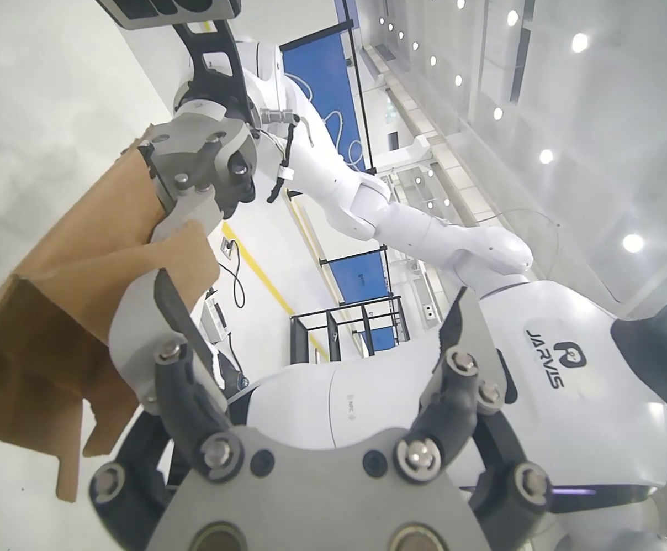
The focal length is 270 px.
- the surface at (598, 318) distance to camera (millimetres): 338
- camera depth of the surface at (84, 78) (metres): 0.303
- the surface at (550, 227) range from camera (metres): 3.922
